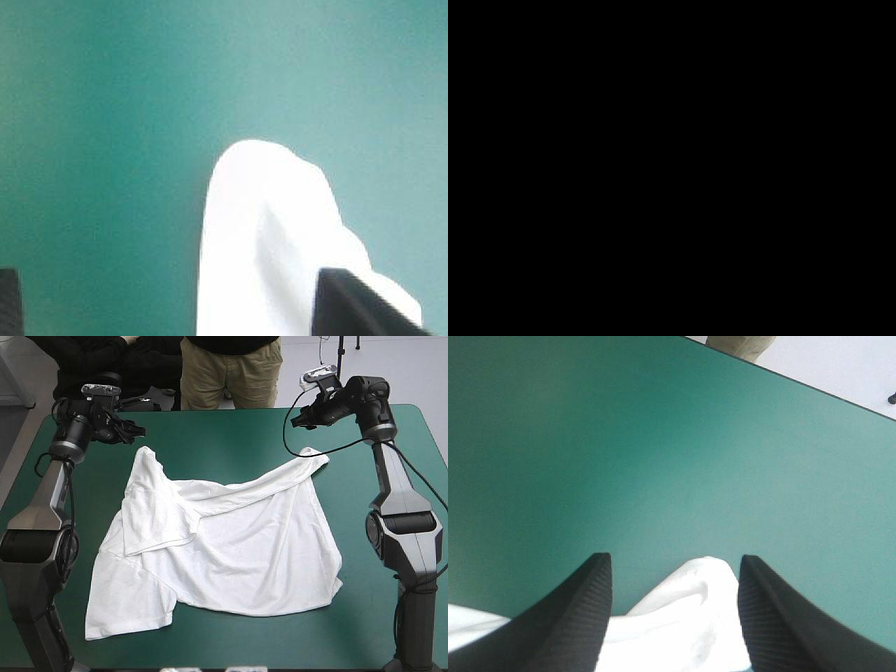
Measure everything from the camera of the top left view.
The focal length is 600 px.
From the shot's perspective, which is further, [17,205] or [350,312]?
[17,205]

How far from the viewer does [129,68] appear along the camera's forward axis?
0.952ft

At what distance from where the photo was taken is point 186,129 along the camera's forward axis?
11.12 inches

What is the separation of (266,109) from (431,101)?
0.073 m

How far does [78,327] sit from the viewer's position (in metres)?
0.264

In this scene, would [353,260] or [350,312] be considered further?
[353,260]

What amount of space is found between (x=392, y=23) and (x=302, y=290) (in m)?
0.132

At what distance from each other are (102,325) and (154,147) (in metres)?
0.084

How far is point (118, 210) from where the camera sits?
0.903 ft

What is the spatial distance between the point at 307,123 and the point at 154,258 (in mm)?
93

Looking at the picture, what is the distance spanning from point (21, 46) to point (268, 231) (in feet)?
0.501

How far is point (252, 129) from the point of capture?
0.283 meters

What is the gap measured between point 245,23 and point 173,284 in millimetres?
129

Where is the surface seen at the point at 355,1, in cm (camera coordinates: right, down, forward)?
(6.2, -8.0, 29.5)

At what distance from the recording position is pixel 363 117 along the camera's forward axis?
28.2cm

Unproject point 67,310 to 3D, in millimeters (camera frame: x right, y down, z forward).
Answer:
(-70, 64, 266)

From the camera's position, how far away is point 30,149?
0.282m

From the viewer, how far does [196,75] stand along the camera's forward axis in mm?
288

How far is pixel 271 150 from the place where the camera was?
0.279 m

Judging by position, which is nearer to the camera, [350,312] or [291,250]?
[350,312]

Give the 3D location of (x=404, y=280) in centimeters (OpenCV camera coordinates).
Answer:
(7.6, 4.8, 26.6)
